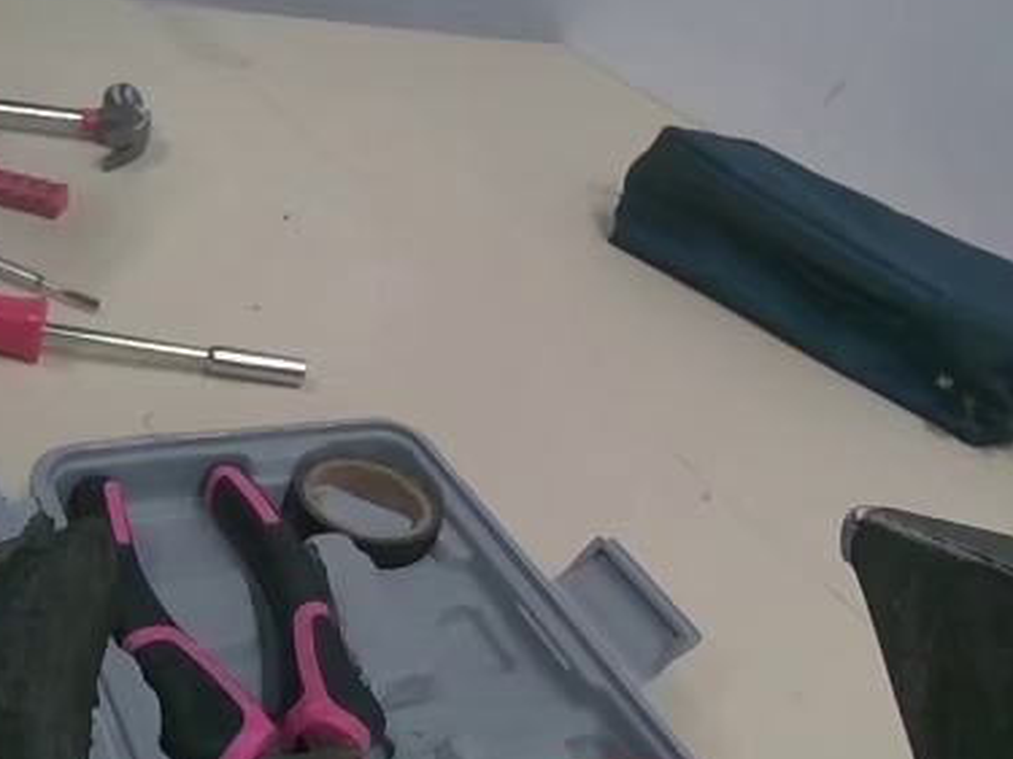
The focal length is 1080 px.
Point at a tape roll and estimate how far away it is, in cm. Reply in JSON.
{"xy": [374, 501], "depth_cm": 31.6}
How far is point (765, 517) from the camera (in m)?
0.394
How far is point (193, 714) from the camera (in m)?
0.224
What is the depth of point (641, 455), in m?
0.407
